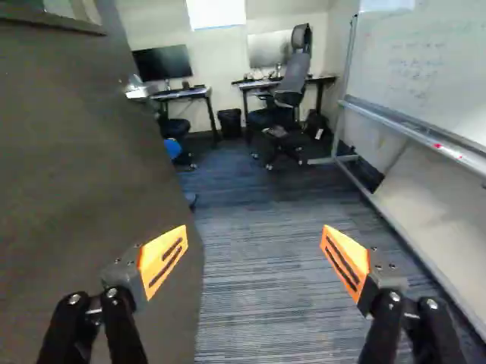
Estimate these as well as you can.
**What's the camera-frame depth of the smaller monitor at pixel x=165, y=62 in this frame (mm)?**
about 2434 mm

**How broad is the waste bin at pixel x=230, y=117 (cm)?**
about 31.0 cm

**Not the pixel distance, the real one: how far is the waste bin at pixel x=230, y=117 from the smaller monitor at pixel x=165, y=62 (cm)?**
about 110.1 cm

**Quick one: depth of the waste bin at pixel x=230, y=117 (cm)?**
about 276.9 cm

